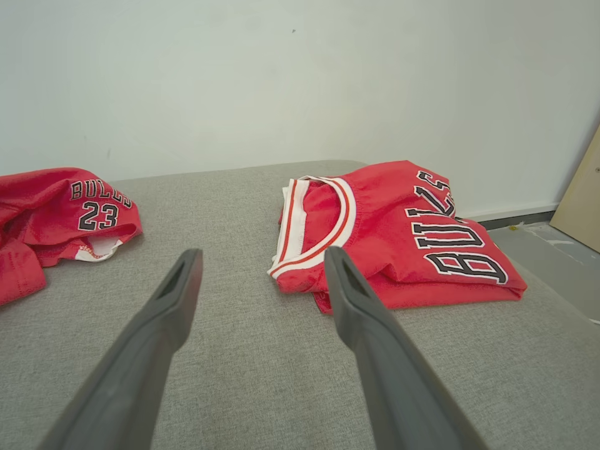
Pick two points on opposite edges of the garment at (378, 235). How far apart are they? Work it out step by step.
Actual span ~ 19.4 cm
Edges: (277, 243), (483, 228)
Apparent span = sqrt((483 - 277)**2 + (243 - 228)**2) = 207 px
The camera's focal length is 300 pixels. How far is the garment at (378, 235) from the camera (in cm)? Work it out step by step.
Distance = focal length * actual span / apparent span = 300 * 19.4 / 207 = 28.1 cm
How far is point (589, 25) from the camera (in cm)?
66.3
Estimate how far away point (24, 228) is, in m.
0.281
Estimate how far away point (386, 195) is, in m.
0.296
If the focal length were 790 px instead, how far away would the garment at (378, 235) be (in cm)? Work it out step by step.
Distance = focal length * actual span / apparent span = 790 * 19.4 / 207 = 74.0 cm
